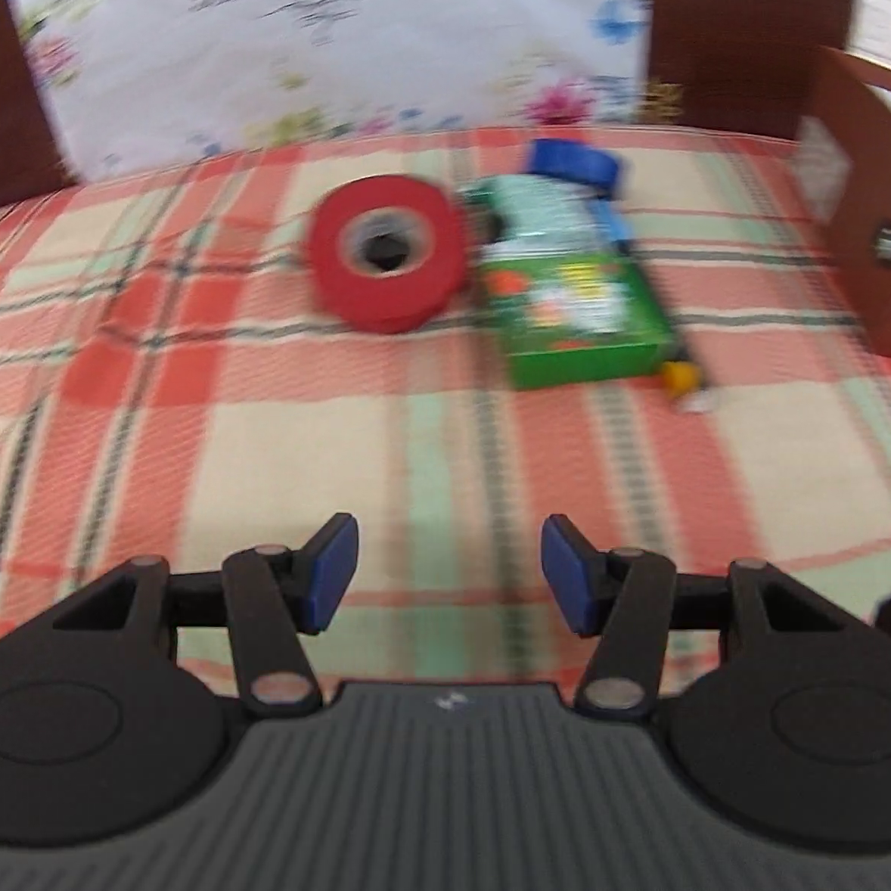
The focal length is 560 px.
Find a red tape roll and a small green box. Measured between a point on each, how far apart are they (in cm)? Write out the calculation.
Red tape roll: pixel (386, 247), depth: about 22.8 cm
Small green box: pixel (570, 315), depth: about 20.6 cm
Offset across the image: about 7.8 cm
Depth offset = 22.8 - 20.6 = 2.2 cm
Straight-line distance = sqrt(offset across the image^2 + depth offset^2) = sqrt(7.8^2 + 2.2^2) = 8.1 cm
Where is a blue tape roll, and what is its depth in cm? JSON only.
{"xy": [575, 162], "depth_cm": 25.3}
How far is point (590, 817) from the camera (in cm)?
4.0
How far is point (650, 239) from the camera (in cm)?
26.6
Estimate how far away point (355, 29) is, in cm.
31.7
